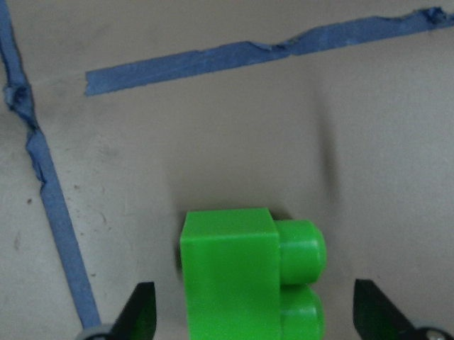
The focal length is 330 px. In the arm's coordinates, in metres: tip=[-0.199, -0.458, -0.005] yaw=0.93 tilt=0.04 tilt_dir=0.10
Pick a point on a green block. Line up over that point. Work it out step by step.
Green block: at (241, 277)
Going straight down, the gripper lands at: (252, 288)
Offset right in the picture ≈ -0.006 m
Offset up in the picture ≈ 0.020 m
Picture right, in the arm's axes = (cos(yaw), sin(yaw)) = (cos(0.93), sin(0.93)) = (0.598, 0.802)
Picture up, in the arm's axes = (-sin(yaw), cos(yaw)) = (-0.802, 0.598)
Move = offset right × picture right + offset up × picture up = -0.006 × (0.598, 0.802) + 0.020 × (-0.802, 0.598) = (-0.020, 0.007) m
Goal = tip + move = (-0.199, -0.458) + (-0.020, 0.007) = (-0.219, -0.451) m
Length of the move = √((-0.020)² + 0.007²) = 0.021 m
Lined up before moving (within 0.02 m)? 0.021 ≥ 0.02, so no
